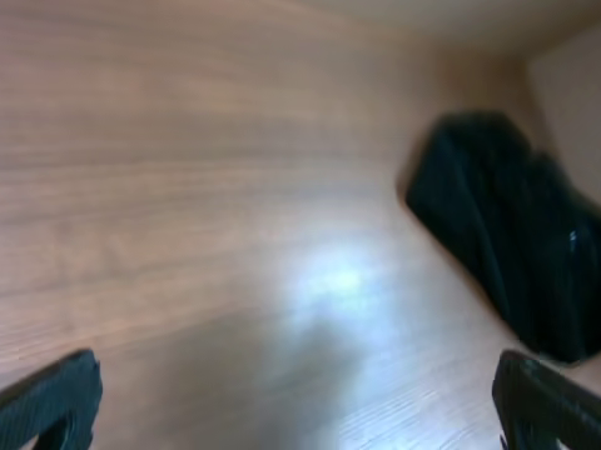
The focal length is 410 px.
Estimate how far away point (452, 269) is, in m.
0.551
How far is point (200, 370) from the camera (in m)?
0.338
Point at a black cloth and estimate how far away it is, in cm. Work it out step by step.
Location: (551, 255)
Opposite edges: (480, 282), (581, 196)
Size in the image = sqrt((581 - 480)^2 + (282 - 196)^2) = 133 px
Physical size ≈ 17.8 cm
Distance = focal length * physical size / size in the image = 410 * 17.8 / 133 = 54.9 cm
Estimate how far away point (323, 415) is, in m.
0.387
